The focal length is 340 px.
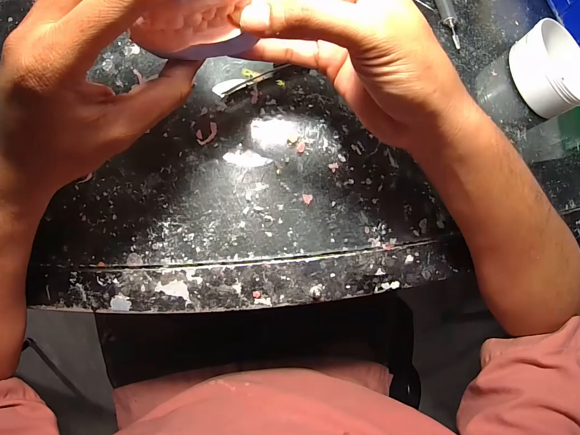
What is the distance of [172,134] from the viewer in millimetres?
229

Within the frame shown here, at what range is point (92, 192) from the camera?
21.8cm

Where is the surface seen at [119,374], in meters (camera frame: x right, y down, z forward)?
(-0.239, 0.240, 0.420)

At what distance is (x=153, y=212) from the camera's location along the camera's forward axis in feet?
0.73

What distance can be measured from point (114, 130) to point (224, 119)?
0.11 metres

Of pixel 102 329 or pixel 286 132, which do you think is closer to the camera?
pixel 286 132

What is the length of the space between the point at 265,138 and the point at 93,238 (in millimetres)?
146

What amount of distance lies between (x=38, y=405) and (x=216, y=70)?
0.32m

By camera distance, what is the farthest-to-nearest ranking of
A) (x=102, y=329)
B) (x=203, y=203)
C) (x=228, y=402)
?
1. (x=102, y=329)
2. (x=228, y=402)
3. (x=203, y=203)

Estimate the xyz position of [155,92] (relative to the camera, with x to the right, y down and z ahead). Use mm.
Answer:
(-62, -58, 142)

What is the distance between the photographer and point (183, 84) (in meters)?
0.15

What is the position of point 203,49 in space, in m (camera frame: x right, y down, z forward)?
(-0.039, -0.080, 0.143)

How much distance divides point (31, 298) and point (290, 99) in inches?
10.12

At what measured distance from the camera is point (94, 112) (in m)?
0.12

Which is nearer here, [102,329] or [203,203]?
[203,203]

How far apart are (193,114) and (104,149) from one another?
4.01 inches

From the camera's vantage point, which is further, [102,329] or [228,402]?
[102,329]

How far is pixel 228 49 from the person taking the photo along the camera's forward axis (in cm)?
15.3

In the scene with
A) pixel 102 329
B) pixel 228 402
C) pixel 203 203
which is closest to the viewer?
pixel 203 203

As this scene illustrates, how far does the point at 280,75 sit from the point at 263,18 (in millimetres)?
112

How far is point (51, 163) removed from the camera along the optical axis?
0.13 m

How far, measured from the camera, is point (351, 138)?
0.815 ft

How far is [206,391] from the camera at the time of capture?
0.32 meters
